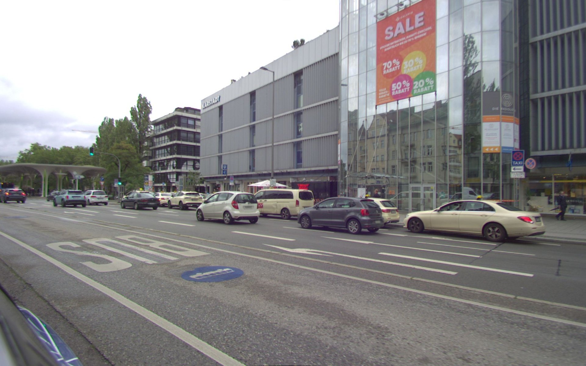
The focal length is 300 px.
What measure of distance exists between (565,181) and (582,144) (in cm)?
275

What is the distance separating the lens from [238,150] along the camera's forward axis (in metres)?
52.8

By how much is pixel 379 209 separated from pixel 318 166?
26.5m

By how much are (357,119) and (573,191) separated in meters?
19.3

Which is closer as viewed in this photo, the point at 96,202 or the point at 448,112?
the point at 448,112

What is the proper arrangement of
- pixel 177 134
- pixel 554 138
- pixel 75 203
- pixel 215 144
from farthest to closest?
pixel 177 134 > pixel 215 144 > pixel 75 203 > pixel 554 138

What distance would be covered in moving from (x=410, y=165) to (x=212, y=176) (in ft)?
145

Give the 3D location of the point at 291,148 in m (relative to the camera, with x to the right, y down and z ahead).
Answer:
(0.45, -4.44, 41.71)

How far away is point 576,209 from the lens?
69.9 ft

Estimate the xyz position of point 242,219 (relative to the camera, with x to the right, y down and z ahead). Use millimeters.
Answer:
(-2045, 1617, 13659)

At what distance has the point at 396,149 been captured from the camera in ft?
77.0

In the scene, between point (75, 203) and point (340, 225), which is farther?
point (75, 203)

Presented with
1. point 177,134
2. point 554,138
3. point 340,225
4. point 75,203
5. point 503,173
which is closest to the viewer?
point 340,225

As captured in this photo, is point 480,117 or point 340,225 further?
point 480,117

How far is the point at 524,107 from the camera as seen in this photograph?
2178 centimetres

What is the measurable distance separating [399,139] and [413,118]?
3615mm

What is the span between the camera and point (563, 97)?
20730 millimetres

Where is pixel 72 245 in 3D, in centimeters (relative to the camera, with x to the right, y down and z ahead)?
(-547, 156, 770)

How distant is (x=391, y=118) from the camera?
25.5m

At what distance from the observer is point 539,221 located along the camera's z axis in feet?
33.0

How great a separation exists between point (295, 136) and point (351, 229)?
31.5 m

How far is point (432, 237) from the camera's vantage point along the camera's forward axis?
1203 cm

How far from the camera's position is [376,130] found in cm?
2494
